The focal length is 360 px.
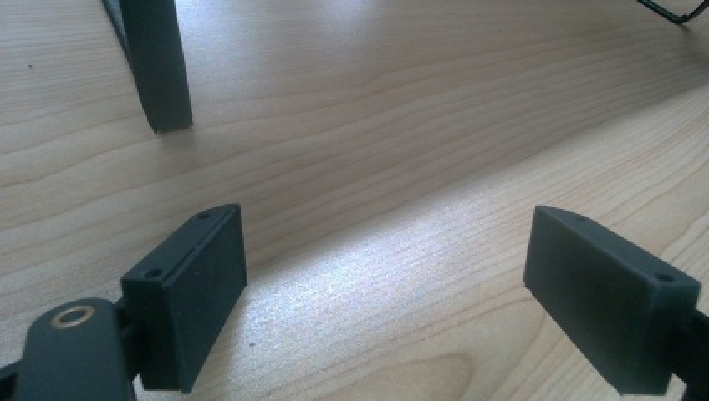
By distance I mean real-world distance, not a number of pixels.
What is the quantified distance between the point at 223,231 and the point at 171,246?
0.039 feet

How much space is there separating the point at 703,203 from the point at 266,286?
22.0 cm

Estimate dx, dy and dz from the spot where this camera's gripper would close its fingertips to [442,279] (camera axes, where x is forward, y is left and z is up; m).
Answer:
(0.011, -0.021, -0.020)

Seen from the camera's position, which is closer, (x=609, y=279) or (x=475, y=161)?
(x=609, y=279)

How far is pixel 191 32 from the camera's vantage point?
0.563 ft

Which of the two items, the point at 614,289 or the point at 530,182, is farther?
the point at 530,182

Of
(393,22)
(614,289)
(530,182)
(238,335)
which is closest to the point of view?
(614,289)

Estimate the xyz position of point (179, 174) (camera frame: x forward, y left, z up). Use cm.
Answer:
(12.5, 6.0, 0.9)

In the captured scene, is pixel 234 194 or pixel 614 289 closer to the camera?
pixel 614 289

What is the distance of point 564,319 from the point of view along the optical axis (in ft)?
0.26

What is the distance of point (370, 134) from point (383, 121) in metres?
0.01

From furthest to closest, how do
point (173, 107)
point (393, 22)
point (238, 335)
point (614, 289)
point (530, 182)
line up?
point (393, 22) → point (530, 182) → point (173, 107) → point (238, 335) → point (614, 289)

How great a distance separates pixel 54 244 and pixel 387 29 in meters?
0.19

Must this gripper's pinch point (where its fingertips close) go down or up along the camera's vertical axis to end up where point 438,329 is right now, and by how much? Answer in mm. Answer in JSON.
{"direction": "down", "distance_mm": 33}

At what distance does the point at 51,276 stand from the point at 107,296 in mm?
16

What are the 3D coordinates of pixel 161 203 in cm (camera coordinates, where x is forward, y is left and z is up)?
(11.7, 6.3, -0.1)

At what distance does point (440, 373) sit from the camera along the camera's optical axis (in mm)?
106

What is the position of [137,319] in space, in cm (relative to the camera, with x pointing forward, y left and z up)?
(6.1, 3.7, -2.0)

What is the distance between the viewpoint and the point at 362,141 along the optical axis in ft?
0.51

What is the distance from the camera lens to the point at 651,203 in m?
0.17

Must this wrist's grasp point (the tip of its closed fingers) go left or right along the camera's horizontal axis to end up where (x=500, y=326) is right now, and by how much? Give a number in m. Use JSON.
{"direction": "right", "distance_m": 0.039}

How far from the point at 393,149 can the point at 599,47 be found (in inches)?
8.82

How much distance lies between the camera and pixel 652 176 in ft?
0.62

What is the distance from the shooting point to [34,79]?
0.14 meters

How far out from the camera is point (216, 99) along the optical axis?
0.491ft

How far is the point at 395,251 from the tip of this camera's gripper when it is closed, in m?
0.02

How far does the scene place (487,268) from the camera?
0.13 meters
